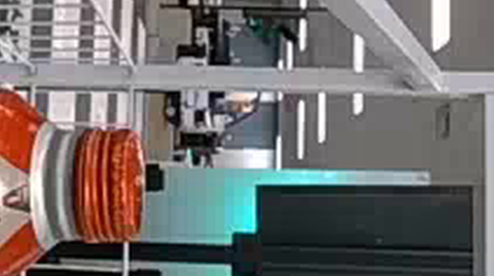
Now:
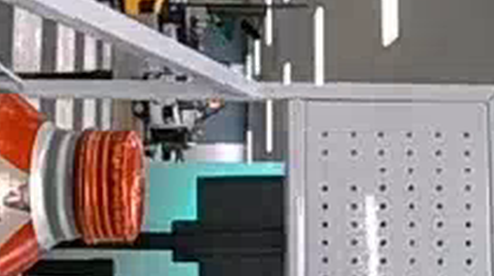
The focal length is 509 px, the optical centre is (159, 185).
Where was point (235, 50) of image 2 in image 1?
[268, 54]
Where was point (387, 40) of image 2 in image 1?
[437, 45]
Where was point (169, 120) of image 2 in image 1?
[201, 124]
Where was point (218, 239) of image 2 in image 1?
[276, 253]
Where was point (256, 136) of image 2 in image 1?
[286, 142]
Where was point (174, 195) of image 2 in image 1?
[221, 203]
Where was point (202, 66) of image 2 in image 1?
[406, 41]
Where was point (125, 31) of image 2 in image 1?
out of view
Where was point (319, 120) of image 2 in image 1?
out of view
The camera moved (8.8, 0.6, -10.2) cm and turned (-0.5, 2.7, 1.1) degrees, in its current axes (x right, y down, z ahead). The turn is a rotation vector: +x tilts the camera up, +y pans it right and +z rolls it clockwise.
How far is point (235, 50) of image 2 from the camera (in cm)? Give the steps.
Same point in image 1: (268, 54)
Lens distortion: small
With the camera's turn undone = (268, 54) rotated by (0.5, -2.7, -1.1) degrees = (241, 49)
Disparity in x = 241 - 235 = 6 px, too small to triangulate
Depth: about 836.5 cm
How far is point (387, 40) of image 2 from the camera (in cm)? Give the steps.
Same point in image 1: (437, 45)
Lens distortion: small
With the camera's turn undone = (437, 45) rotated by (0.5, -2.7, -1.1) degrees = (405, 39)
Disparity in x = 405 - 387 = 18 px
Pixels from centre = 405 - 159 = 246 px
Depth = (focal length * move right - pixels from centre * move ahead) / disparity = (509 * 8.8 - 246 * (-10.2)) / 18 = (4479.2 - (-2509.2)) / 18 = 6988.4 / 18 = 388.2 cm
